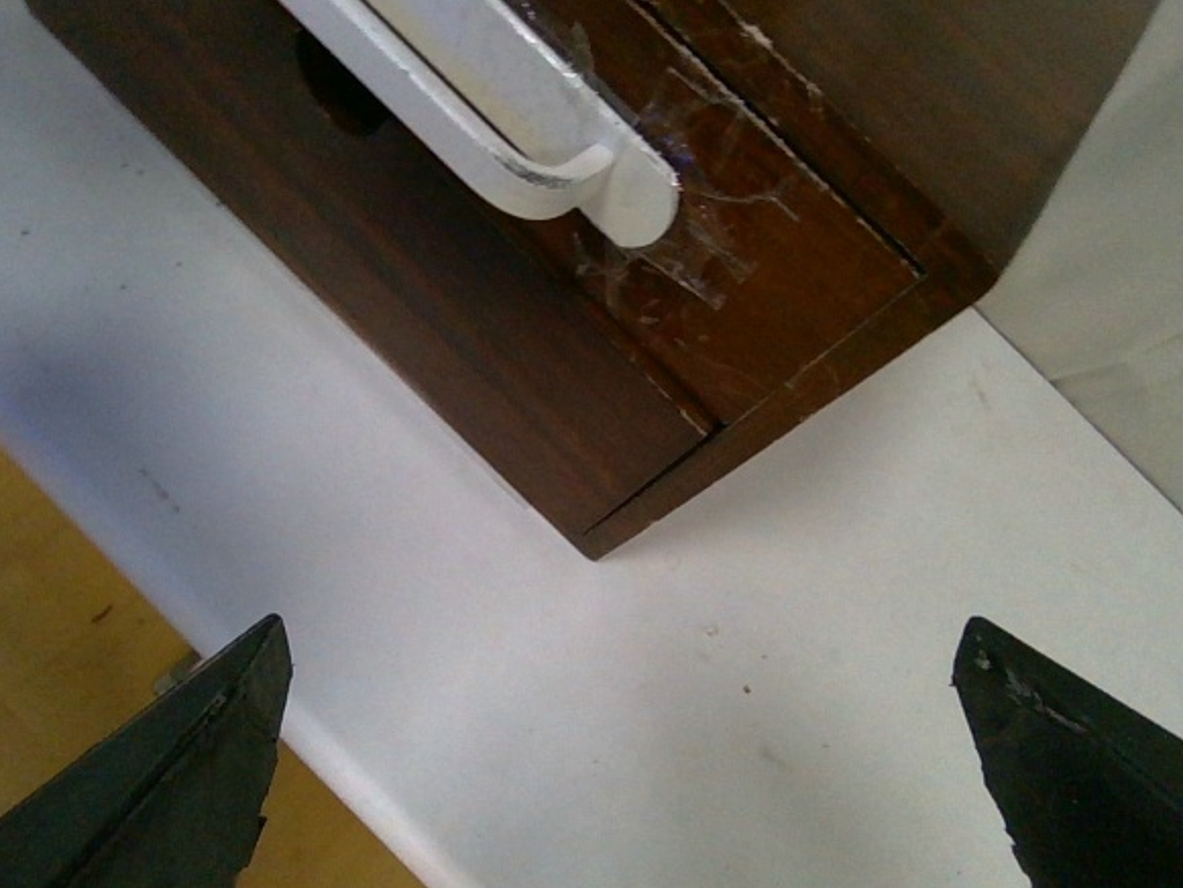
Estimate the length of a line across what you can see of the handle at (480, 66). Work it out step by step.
Physical size ≈ 4.1 cm
Endpoints: (415, 134), (523, 23)
Size in pixels = √((523 − 415)² + (134 − 23)²) = 155 px
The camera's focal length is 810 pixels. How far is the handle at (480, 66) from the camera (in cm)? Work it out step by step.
Depth = focal length × physical size ÷ size in pixels = 810 × 4.1 ÷ 155 = 21.4 cm
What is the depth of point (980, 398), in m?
0.520
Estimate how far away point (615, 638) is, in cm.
34.5
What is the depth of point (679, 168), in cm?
20.5
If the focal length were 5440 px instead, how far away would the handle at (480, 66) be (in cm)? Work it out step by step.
Depth = focal length × physical size ÷ size in pixels = 5440 × 4.1 ÷ 155 = 143.9 cm
